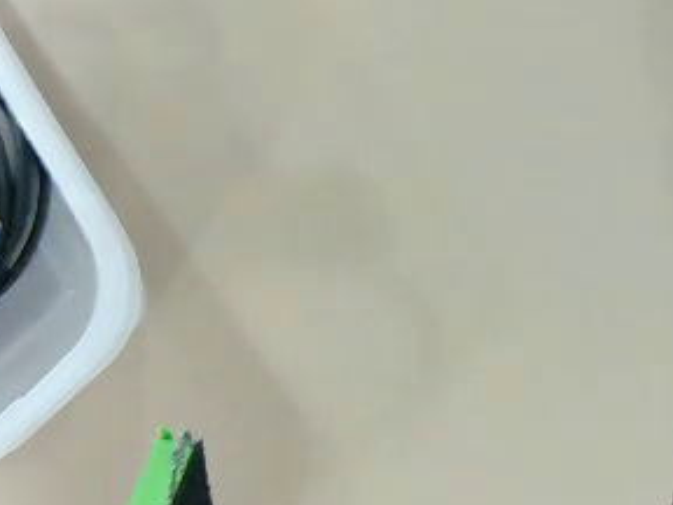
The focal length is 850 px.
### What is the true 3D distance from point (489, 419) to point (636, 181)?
Approx. 140 millimetres.

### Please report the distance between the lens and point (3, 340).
Approx. 401 millimetres.

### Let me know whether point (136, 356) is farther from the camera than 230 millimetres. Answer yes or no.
Yes.

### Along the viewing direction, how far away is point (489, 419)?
Approx. 397 millimetres.

